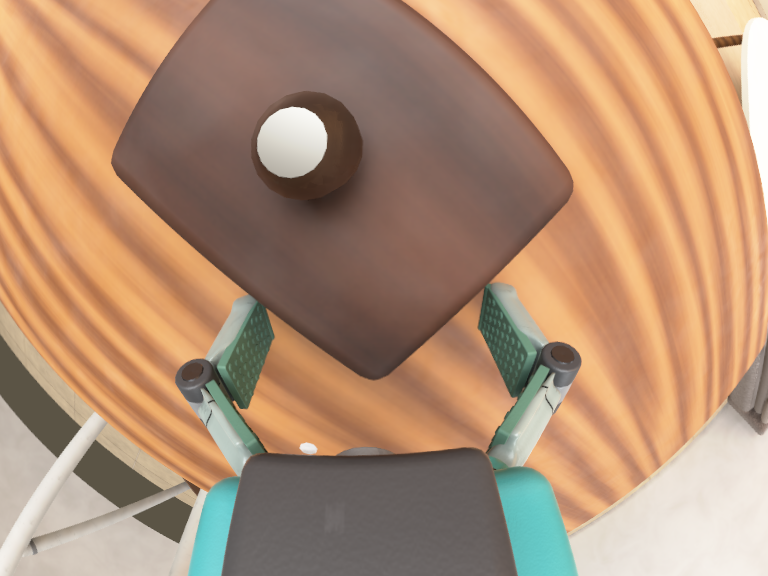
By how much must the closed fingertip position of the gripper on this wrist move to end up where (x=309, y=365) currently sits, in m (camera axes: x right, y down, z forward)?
(-0.043, 0.039, 0.055)

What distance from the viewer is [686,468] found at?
5.349 ft

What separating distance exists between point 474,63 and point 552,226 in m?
0.120

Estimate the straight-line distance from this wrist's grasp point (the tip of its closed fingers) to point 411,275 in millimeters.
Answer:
51

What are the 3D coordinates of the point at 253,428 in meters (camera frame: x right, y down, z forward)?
(-0.103, 0.111, 0.215)

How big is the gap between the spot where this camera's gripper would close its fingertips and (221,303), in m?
0.102

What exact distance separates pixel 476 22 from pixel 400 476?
187mm

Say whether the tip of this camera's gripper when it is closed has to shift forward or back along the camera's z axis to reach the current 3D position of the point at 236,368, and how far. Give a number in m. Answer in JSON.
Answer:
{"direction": "back", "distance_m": 0.036}

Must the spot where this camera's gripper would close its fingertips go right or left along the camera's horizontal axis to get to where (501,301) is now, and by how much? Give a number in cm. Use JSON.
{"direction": "right", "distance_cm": 5.0}

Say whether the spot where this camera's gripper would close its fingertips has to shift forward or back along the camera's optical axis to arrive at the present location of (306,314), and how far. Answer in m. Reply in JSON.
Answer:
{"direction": "back", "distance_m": 0.044}

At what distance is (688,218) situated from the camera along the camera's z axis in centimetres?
15.6

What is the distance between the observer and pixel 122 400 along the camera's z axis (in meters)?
0.209

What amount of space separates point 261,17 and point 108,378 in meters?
0.304

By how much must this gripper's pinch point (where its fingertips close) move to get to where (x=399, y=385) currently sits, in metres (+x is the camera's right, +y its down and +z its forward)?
(0.014, 0.054, 0.063)

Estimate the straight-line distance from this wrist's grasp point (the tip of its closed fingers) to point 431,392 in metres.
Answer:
0.097

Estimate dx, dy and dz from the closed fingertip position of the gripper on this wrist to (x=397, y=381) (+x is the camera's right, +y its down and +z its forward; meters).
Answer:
(0.013, 0.051, 0.062)

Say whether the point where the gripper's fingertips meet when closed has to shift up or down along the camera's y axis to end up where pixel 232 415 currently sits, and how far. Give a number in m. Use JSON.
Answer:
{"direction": "down", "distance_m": 0.026}

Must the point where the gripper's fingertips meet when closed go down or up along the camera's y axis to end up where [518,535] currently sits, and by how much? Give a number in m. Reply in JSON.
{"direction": "down", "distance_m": 0.031}

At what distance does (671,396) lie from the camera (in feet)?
0.765

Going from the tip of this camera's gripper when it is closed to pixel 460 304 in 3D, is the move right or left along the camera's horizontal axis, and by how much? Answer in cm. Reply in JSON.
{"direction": "right", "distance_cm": 2.7}
